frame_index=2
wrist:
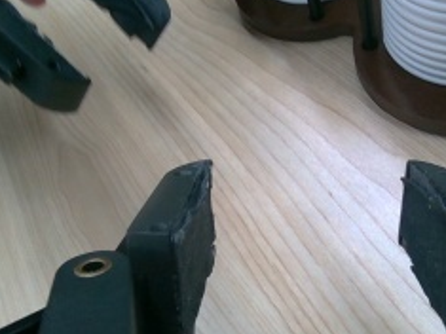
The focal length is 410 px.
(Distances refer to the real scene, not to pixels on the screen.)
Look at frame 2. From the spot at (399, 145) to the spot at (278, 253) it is 0.07 metres.
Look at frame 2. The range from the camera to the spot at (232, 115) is 0.22 metres.
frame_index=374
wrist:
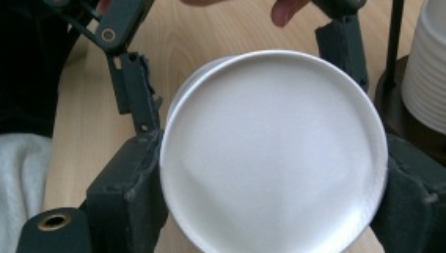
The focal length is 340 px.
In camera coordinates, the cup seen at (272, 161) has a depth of 0.08 metres.
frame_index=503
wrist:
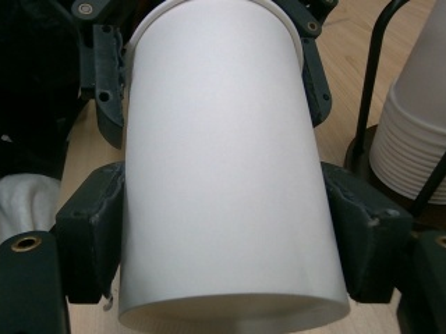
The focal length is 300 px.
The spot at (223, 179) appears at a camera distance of 0.07 metres.
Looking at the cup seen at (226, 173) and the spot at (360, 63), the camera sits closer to the cup seen at (226, 173).
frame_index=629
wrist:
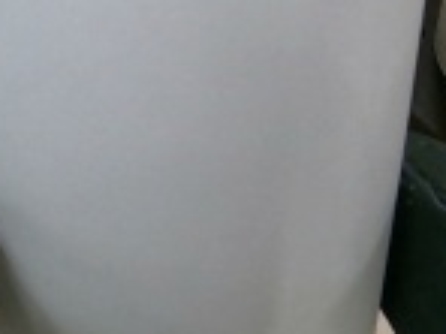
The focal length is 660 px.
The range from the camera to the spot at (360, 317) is 0.09 metres.
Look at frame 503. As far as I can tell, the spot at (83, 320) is 0.21 metres from the camera.
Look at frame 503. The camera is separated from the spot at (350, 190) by 0.08 metres.
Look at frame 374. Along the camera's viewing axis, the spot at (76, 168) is 0.28 metres out.
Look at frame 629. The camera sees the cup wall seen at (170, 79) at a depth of 0.06 metres.
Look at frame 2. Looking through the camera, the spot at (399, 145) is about 0.18 metres away.
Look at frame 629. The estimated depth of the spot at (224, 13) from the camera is 0.06 metres.
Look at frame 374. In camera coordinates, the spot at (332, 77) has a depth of 0.08 metres.
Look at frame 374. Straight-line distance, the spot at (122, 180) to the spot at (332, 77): 0.05 metres.
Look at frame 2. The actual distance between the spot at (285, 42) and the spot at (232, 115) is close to 0.05 metres.
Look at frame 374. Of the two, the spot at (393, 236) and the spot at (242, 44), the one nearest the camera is the spot at (393, 236).
